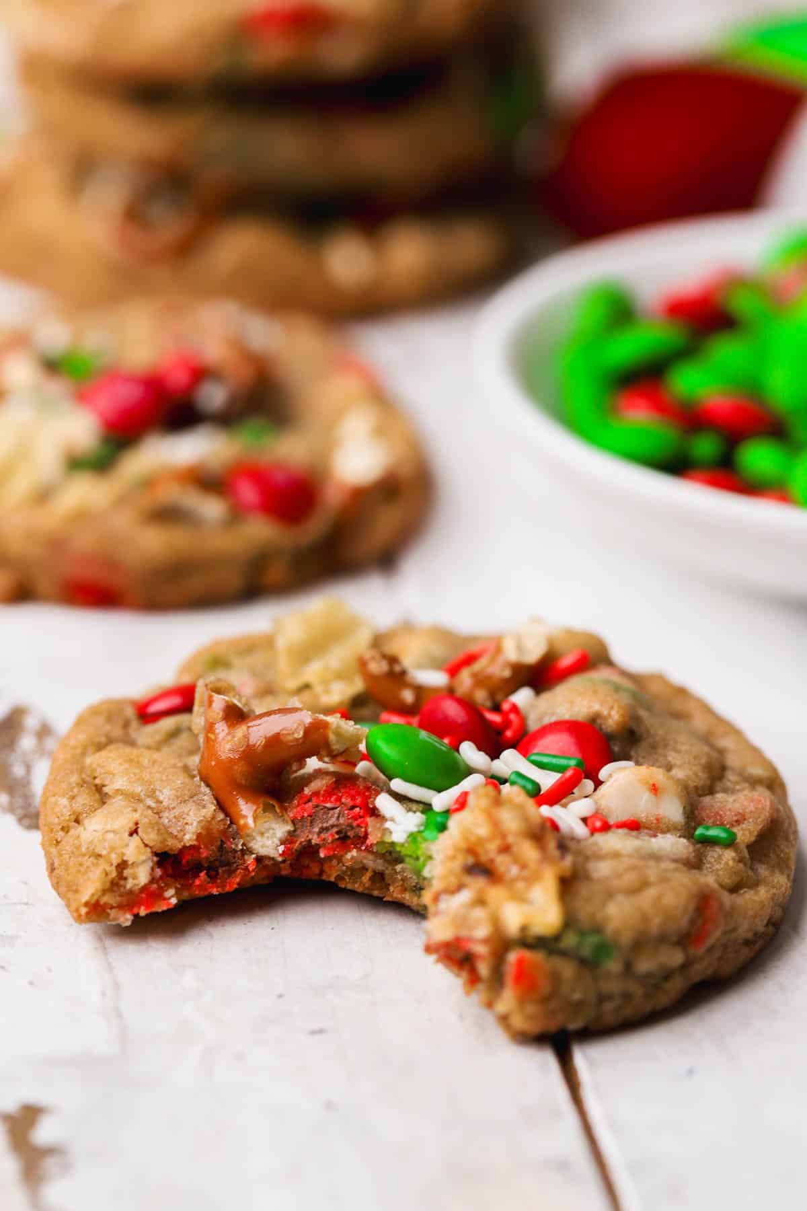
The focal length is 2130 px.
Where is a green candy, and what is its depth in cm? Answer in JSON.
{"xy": [638, 441], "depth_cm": 28.9}
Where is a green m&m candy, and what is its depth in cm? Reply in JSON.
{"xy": [415, 756], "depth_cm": 22.8}
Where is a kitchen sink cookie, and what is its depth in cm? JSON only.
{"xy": [440, 806], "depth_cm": 22.7}
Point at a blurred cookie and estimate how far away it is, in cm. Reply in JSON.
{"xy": [298, 130], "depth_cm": 36.4}
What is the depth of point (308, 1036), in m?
0.22
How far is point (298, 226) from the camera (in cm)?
38.0
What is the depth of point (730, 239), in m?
0.35
